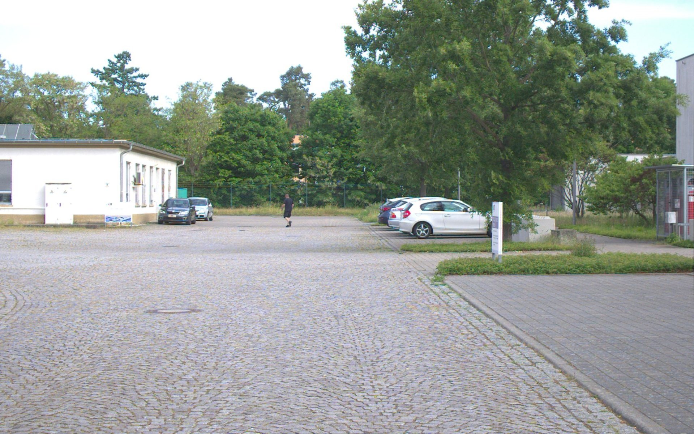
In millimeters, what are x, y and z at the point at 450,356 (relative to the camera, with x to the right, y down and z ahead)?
(1014, 1367, 11837)

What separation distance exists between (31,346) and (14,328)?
2259mm

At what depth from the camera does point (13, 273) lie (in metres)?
25.9

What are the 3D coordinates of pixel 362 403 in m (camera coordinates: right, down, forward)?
(0.13, 1.41, 9.20)

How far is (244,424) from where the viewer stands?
835 cm

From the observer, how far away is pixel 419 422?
855 cm

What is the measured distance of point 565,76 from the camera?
102 feet

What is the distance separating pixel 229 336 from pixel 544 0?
21.4 metres

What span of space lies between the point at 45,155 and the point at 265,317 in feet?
157

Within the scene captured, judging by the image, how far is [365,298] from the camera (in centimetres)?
1848

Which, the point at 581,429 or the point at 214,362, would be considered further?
the point at 214,362

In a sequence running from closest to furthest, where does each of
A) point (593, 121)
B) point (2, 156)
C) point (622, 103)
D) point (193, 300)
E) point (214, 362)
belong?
point (214, 362) < point (193, 300) < point (622, 103) < point (593, 121) < point (2, 156)

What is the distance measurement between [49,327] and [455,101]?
1830 cm

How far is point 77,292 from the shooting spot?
67.1 ft

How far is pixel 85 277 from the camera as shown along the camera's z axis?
79.9 ft

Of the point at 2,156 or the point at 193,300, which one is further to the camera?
the point at 2,156

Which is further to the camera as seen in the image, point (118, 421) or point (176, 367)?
point (176, 367)

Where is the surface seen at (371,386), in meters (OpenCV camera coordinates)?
(0.21, 1.39, 9.97)

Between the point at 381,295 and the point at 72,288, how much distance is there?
18.8 ft

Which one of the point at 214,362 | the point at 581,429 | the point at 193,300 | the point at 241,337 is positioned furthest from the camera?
the point at 193,300

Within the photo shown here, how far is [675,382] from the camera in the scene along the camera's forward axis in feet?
33.2

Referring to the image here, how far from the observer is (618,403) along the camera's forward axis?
30.3ft

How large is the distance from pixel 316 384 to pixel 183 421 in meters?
1.83
